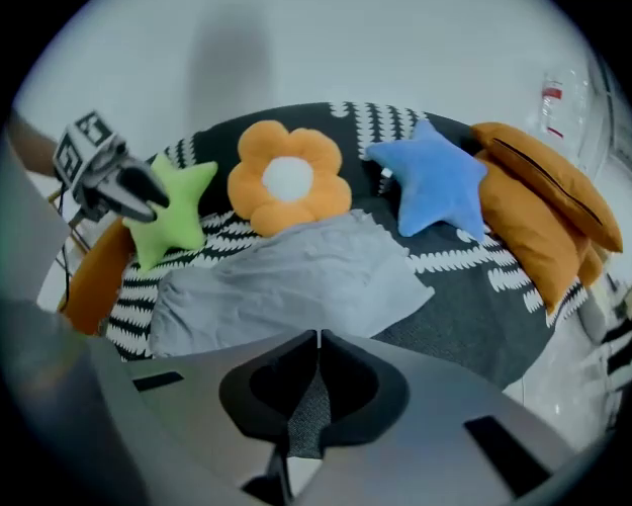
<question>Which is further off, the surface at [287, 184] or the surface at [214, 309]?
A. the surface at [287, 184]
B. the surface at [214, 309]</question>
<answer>A. the surface at [287, 184]</answer>
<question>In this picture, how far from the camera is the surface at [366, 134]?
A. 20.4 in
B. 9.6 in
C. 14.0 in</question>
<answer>C. 14.0 in</answer>
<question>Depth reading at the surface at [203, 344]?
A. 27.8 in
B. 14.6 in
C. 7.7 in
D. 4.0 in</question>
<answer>C. 7.7 in</answer>
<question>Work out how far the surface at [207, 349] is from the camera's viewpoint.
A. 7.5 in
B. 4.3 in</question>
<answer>A. 7.5 in</answer>
